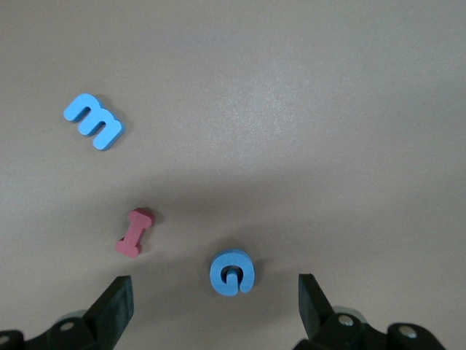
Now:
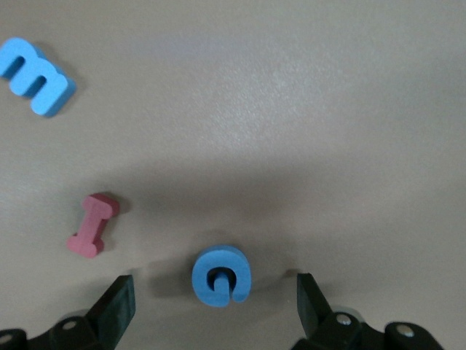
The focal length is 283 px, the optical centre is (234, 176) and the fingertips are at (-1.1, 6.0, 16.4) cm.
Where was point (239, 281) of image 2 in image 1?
[245, 276]
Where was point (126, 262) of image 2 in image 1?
[159, 261]
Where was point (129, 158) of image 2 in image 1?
[163, 181]
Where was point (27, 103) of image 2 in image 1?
[88, 140]
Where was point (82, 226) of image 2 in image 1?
[128, 233]
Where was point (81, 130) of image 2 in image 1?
[128, 160]
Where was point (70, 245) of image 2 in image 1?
[118, 248]
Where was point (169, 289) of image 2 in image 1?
[191, 282]
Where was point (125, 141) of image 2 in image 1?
[160, 168]
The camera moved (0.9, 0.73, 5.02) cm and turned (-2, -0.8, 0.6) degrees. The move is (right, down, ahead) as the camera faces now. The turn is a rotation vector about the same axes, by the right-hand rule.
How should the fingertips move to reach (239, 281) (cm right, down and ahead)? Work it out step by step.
In image 1: (245, 276)
Lens distortion: small
With the camera's turn undone = (245, 276) rotated by (2, 0.8, -0.6) degrees = (250, 265)
Shift in y = 265 - 281 = -16 px
Pixels from centre = 265 - 176 = 89 px
Depth = (focal length · move down - pixels from centre · move ahead) / shift = (283 · 0.73 - 89 · 5.02) / (-16) = (206.59 - 446.78) / (-16) = -240.19 / (-16) = 15.0 cm
Right of the camera = (x - centre x) · depth / focal length = (239 - 234) · 15.0 / 283 = 0.3 cm
Down from the camera = (y - centre y) · depth / focal length = (281 - 176) · 15.0 / 283 = 5.6 cm
From the fingertips = (right, down, depth) - fingertips = (0.3, 5.6, 15.0) - (-1.1, 6.0, 16.4) = (1.4, -0.4, -1.4) cm
Between the fingers? yes
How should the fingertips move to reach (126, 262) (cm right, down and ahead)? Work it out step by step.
In image 1: (159, 261)
Lens distortion: small
With the camera's turn undone = (159, 261) rotated by (2, 0.8, -0.6) degrees = (165, 251)
Shift in x = 165 - 126 = 39 px
Pixels from centre = 165 - 234 = -69 px
Depth = (focal length · move right - pixels from centre · move ahead) / shift = (283 · 0.9 - (-69) · 5.02) / 39 = (254.7 - (-346.38)) / 39 = 601.08 / 39 = 15.4 cm
Right of the camera = (x - centre x) · depth / focal length = (126 - 234) · 15.4 / 283 = -5.9 cm
Down from the camera = (y - centre y) · depth / focal length = (262 - 176) · 15.4 / 283 = 4.7 cm
From the fingertips = (right, down, depth) - fingertips = (-5.9, 4.7, 15.4) - (-1.1, 6.0, 16.4) = (-4.8, -1.3, -1.0) cm
Between the fingers? maybe
